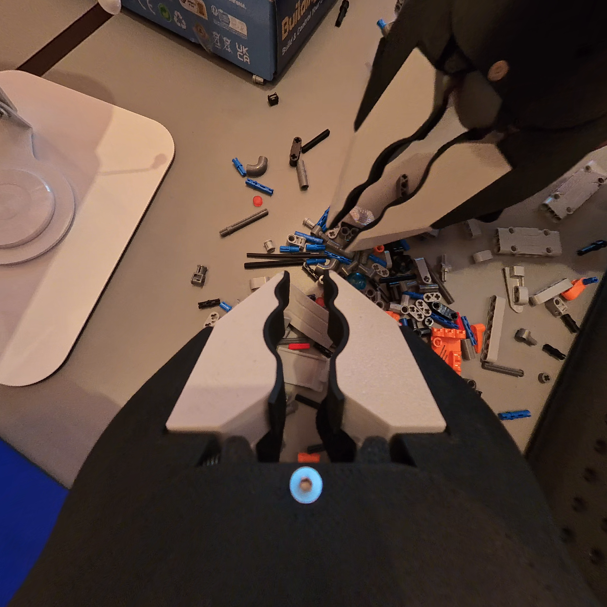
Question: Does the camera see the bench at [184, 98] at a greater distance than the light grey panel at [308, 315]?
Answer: yep

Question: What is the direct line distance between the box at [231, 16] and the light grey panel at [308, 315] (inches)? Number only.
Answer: 9.5

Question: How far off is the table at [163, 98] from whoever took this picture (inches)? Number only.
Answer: 9.2

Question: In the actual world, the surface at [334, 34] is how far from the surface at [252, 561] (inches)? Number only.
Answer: 14.8

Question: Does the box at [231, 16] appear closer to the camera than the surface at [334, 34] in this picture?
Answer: yep

